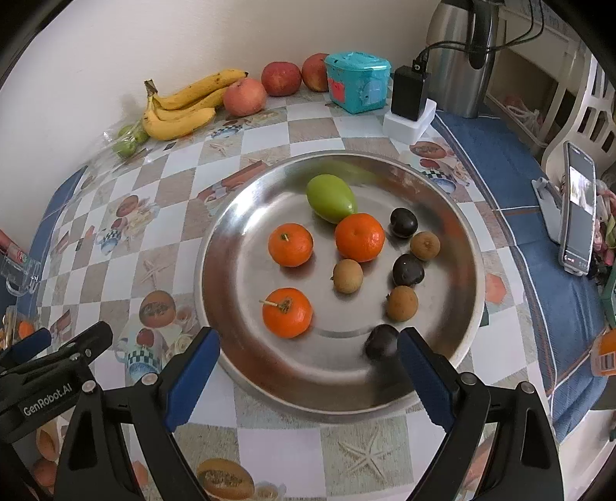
The camera sees the teal box at column 356, row 82 at a depth of 26.4 centimeters.
The photo places the round metal plate at column 238, row 355 at a depth of 15.4 centimeters.
The photo places the spot at pixel column 112, row 253 at a depth of 24.9 centimeters.
Of the green mango at column 330, row 198 and the white block at column 404, row 131, the lower depth value goes to the green mango.
A straight line from the white block at column 404, row 131 to the round metal plate at column 238, row 355 would be 30.8 centimeters long.
Of the spot at pixel column 471, row 127 and the spot at pixel column 261, row 209, the camera is farther from the spot at pixel column 471, row 127.
The range from the camera to the spot at pixel column 114, row 253 is 24.8 centimeters.
